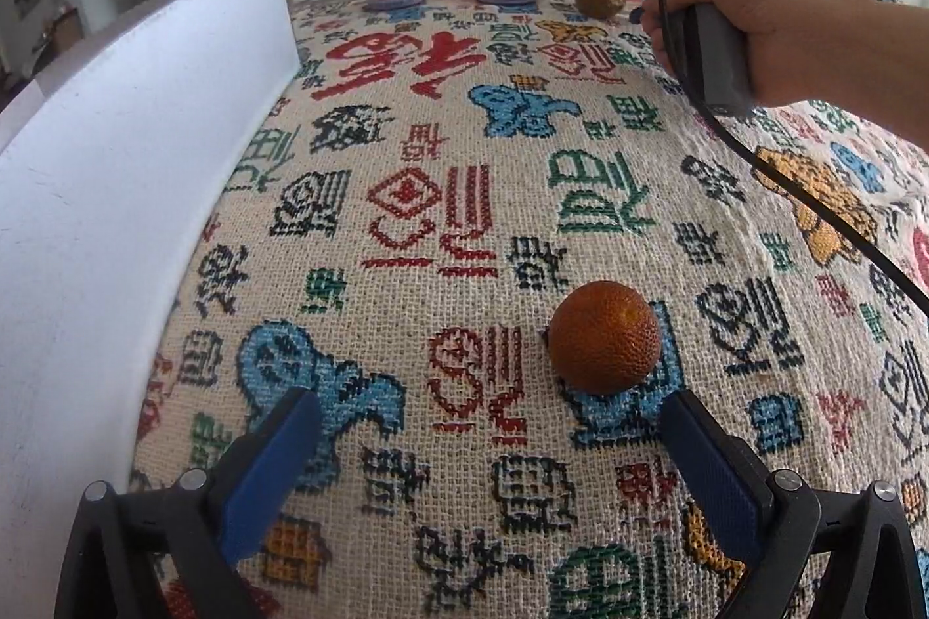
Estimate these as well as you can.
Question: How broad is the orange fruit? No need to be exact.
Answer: around 31 mm

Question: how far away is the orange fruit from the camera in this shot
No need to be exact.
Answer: around 97 mm

